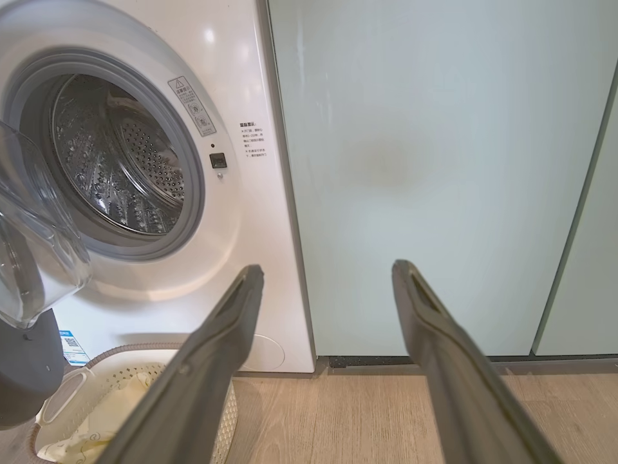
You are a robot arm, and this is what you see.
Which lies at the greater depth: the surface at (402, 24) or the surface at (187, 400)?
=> Between the surface at (402, 24) and the surface at (187, 400), the object deeper in the scene is the surface at (402, 24).
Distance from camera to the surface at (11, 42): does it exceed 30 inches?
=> No
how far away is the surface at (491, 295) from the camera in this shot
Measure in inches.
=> The camera sees the surface at (491, 295) at a depth of 20.2 inches.
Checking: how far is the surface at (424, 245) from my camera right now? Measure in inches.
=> The distance between the camera and the surface at (424, 245) comes out to 19.0 inches.
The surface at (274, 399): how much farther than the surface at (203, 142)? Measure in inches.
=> Subtracting the depth of the surface at (203, 142) from that of the surface at (274, 399) gives 7.2 inches.
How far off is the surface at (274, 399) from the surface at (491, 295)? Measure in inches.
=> The distance of the surface at (491, 295) from the surface at (274, 399) is about 18.4 inches.
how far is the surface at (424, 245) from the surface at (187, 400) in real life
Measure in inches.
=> Between the surface at (187, 400) and the surface at (424, 245), the distance is 18.3 inches.
